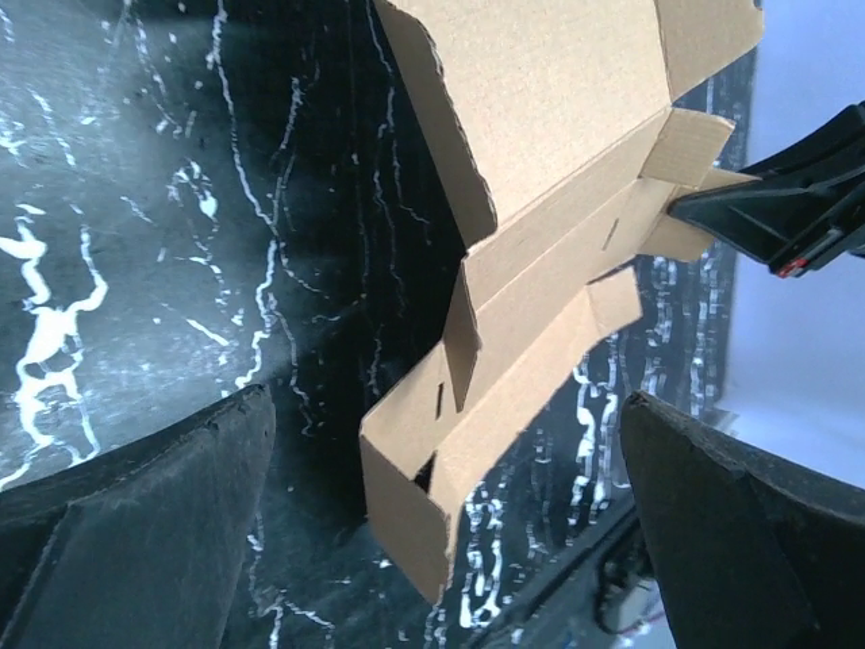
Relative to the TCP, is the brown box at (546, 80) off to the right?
Yes
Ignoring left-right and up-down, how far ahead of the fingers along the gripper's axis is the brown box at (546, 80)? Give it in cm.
13.9 cm
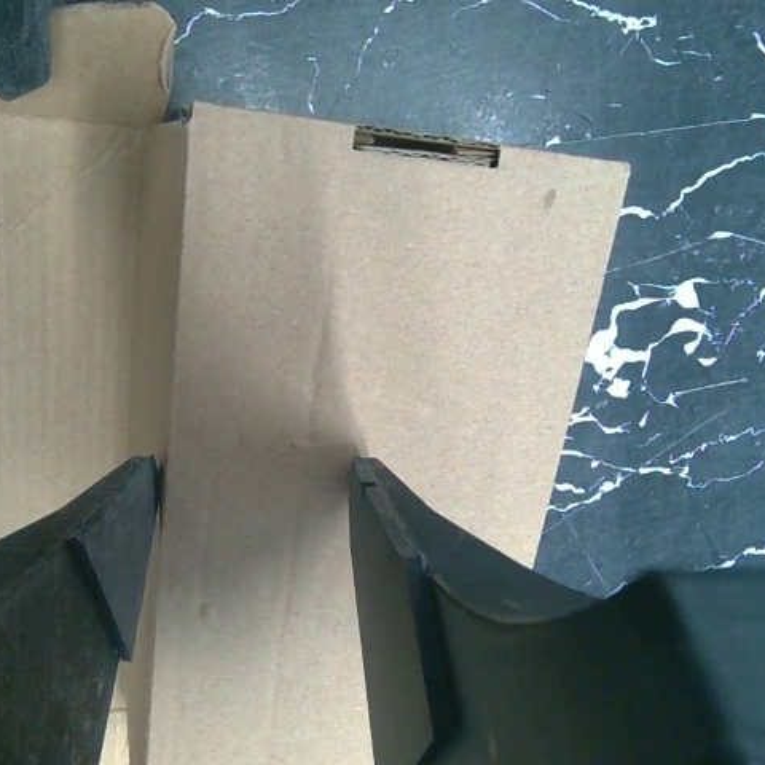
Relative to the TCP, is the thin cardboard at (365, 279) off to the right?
Yes
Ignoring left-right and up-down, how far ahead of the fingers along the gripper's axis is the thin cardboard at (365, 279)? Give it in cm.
2.2 cm
